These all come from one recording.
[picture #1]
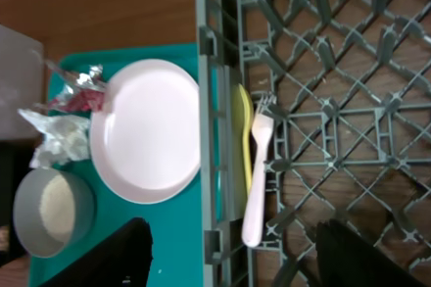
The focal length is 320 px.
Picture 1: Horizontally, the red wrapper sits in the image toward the left.
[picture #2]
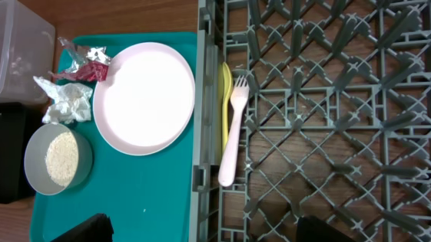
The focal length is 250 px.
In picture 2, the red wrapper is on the left.
